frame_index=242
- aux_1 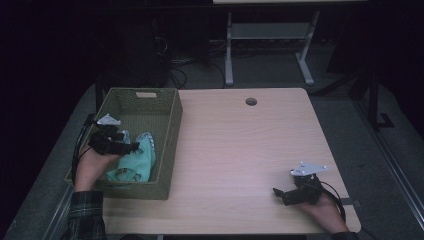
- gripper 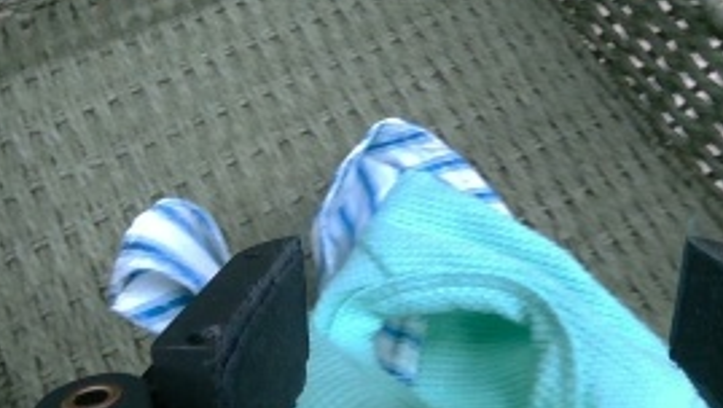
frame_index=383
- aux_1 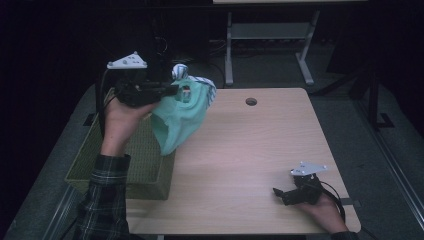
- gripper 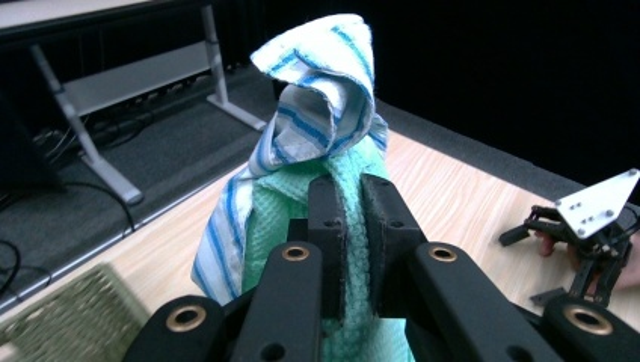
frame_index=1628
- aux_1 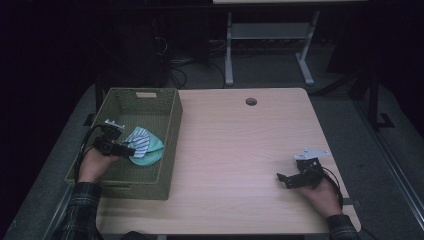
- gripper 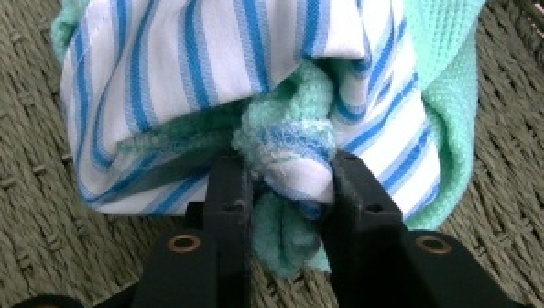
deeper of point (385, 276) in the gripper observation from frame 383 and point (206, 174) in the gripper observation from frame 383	Point (206, 174) in the gripper observation from frame 383.
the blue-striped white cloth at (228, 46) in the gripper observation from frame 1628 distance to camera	0.084 m.
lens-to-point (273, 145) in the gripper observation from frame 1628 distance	0.089 m.
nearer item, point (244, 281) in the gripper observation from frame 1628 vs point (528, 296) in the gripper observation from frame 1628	Point (244, 281) in the gripper observation from frame 1628.
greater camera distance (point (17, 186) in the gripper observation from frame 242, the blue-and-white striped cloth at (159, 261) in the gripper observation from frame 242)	Point (17, 186) in the gripper observation from frame 242.
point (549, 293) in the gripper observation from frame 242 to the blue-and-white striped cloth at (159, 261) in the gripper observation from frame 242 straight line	0.104 m.
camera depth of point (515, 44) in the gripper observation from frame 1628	0.175 m.
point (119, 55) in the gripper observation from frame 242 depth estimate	0.272 m.
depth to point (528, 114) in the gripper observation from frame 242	0.234 m.
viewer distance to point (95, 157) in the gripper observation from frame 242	0.250 m.
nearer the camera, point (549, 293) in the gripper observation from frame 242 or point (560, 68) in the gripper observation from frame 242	Point (549, 293) in the gripper observation from frame 242.
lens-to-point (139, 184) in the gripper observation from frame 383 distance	1.494 m.
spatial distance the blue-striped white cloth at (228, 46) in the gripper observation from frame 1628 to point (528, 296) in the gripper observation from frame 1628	0.152 m.
